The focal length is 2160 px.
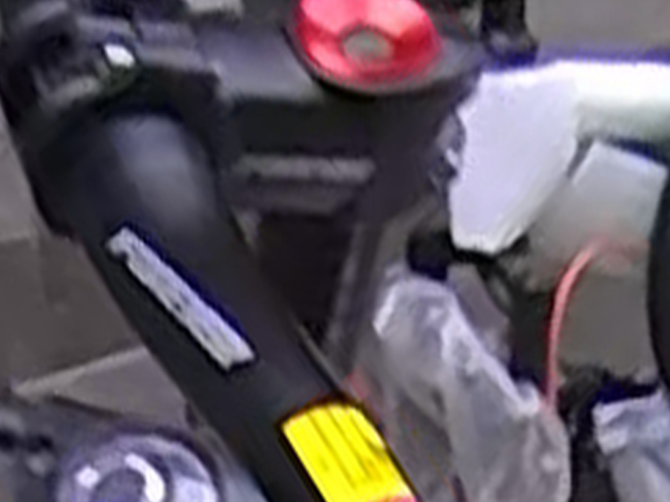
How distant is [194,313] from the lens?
39.1 cm

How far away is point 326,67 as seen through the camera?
0.459 meters

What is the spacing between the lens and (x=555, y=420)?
56.09 inches

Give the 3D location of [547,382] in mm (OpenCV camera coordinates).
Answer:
(139, 86, 1415)

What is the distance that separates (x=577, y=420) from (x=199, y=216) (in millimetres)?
1091

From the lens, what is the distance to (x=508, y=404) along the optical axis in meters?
1.409

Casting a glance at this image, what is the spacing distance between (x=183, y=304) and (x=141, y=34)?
62 millimetres

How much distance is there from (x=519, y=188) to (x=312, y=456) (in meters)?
1.042

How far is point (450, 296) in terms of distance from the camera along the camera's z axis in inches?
54.81

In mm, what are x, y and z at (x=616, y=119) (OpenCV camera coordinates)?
(180, -84, 1396)

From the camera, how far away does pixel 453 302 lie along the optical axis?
139.5 centimetres

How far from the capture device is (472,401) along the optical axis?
1.407 metres

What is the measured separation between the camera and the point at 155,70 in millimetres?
426

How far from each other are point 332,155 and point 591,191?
975 mm

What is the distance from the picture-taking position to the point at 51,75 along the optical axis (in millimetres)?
434

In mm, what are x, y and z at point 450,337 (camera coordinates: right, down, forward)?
(74, 56, 1390)

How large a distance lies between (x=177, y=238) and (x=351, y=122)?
6.2 cm

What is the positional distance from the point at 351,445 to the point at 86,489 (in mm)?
45
